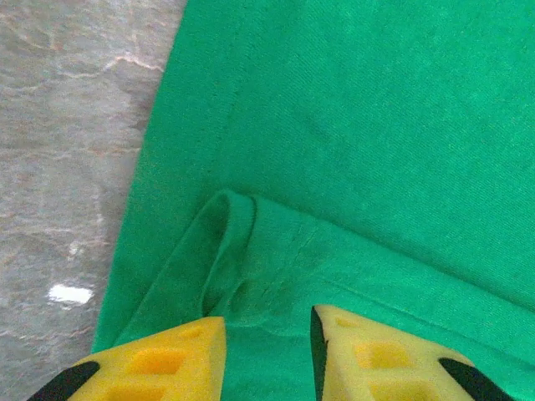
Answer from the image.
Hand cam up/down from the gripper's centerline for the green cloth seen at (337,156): up
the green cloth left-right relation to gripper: right
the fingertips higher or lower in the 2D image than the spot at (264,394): higher
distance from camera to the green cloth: 102 mm
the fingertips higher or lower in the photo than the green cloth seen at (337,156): lower
